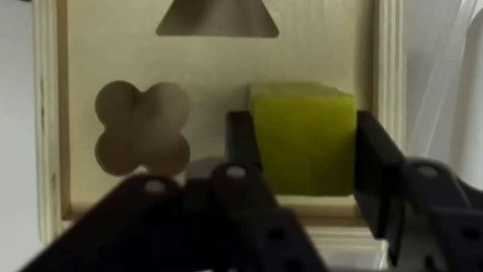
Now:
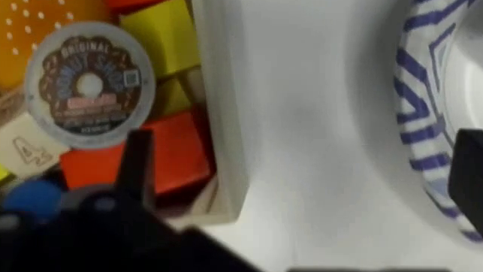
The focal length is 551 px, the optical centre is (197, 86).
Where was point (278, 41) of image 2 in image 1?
out of view
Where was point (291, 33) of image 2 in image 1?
out of view
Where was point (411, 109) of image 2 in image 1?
out of view
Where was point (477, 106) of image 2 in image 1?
out of view
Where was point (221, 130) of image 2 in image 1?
out of view
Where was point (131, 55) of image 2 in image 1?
out of view
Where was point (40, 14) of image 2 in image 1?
out of view
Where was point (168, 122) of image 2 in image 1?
out of view
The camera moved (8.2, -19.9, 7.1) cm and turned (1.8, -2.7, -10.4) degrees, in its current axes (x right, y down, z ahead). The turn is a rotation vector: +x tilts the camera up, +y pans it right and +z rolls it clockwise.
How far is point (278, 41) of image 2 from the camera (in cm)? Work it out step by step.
Match in image 1: out of view, so can't triangulate
Estimated depth ~ 26.3 cm
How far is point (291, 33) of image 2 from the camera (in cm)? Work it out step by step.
Match in image 1: out of view, so can't triangulate
Estimated depth ~ 26.2 cm
